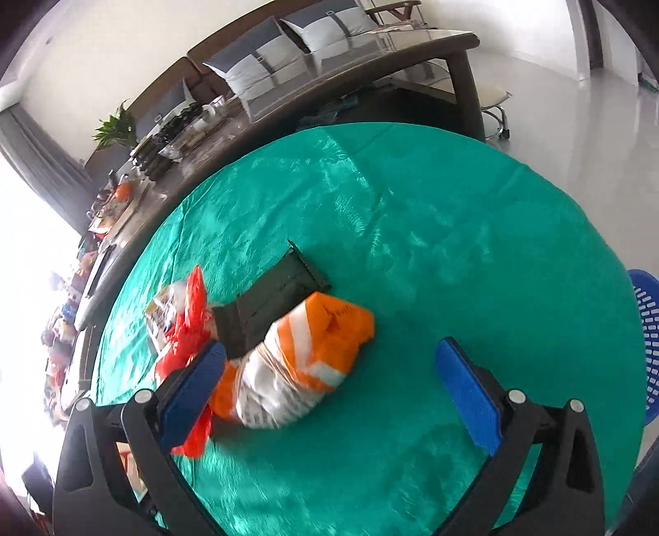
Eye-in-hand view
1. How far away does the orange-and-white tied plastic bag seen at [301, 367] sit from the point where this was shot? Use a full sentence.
The camera sees the orange-and-white tied plastic bag seen at [301, 367] at a depth of 106 millimetres.
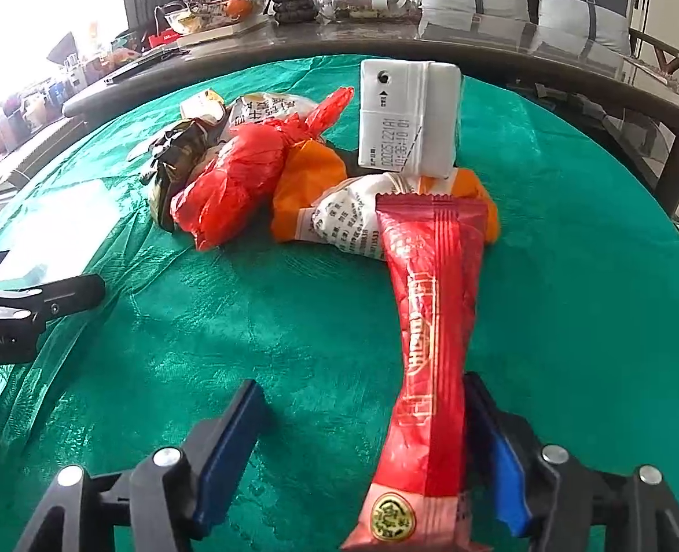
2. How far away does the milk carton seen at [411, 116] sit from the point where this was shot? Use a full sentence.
The camera sees the milk carton seen at [411, 116] at a depth of 127 millimetres.
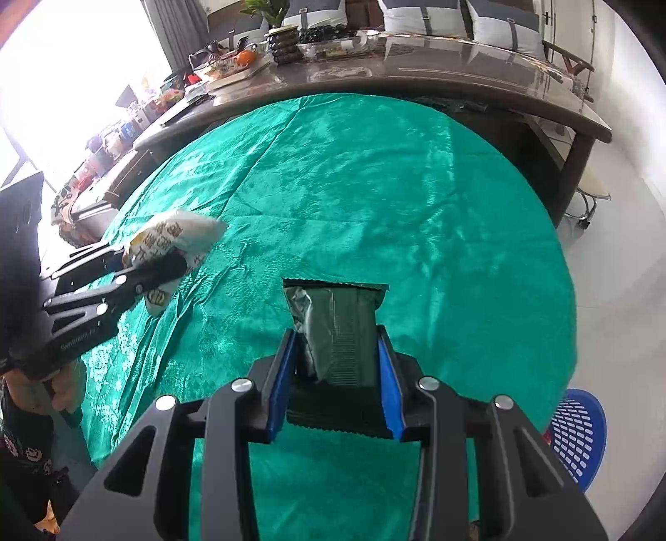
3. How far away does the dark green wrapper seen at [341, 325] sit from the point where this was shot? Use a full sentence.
The camera sees the dark green wrapper seen at [341, 325] at a depth of 109 millimetres.
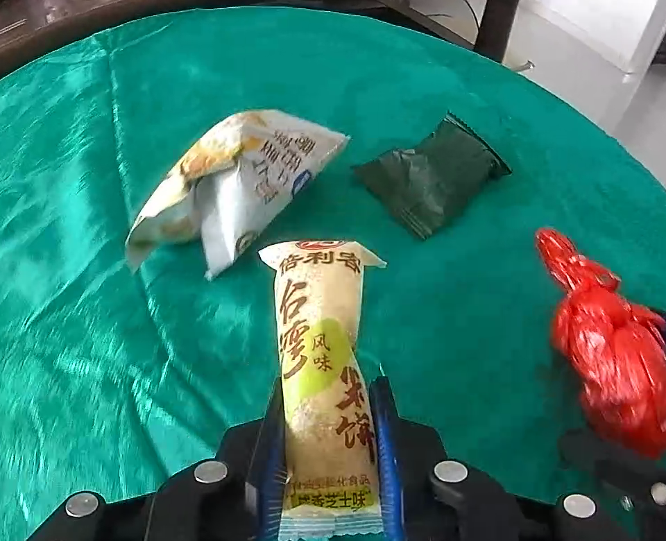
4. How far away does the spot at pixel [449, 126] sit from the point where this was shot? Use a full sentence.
The camera sees the spot at pixel [449, 126] at a depth of 237 millimetres.
